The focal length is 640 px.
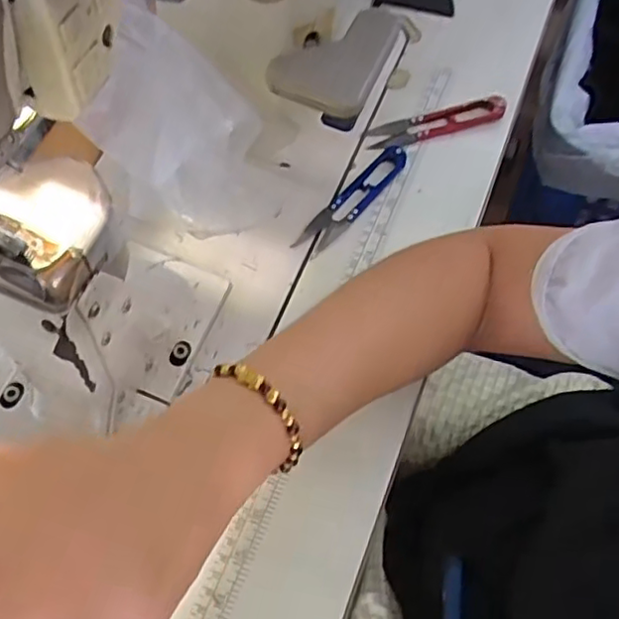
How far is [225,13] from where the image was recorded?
483 millimetres

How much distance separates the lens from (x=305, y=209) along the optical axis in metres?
0.493

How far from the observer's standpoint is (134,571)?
210 mm

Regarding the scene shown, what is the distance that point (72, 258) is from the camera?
0.904ft

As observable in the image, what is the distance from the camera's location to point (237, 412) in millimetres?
258

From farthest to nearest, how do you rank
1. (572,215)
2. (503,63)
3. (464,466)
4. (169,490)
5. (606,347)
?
(503,63) → (572,215) → (464,466) → (606,347) → (169,490)

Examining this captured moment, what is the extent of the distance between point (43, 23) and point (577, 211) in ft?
2.189

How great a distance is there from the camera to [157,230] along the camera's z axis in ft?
1.541

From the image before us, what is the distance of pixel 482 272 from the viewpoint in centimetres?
35.4

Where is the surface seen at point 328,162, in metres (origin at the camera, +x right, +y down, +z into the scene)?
(0.016, -0.120, 0.525)

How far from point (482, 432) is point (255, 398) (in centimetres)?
37.8

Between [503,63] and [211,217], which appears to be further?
[503,63]

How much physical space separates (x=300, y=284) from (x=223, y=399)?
0.211 meters

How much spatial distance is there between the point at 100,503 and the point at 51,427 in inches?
8.25

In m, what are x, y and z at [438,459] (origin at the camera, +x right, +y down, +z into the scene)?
(0.121, 0.141, 0.601)

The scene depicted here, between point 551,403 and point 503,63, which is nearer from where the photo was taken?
point 551,403

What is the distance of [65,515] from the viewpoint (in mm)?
208

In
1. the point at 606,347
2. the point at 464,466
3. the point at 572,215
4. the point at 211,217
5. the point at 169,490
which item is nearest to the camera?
the point at 169,490

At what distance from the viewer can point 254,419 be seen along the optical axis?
0.258 metres

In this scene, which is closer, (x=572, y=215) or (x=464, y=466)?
(x=464, y=466)

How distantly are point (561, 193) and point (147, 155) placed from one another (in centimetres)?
46.6

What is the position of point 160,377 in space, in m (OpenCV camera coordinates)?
(-0.098, 0.044, 0.420)

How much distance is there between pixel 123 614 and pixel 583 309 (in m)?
0.233
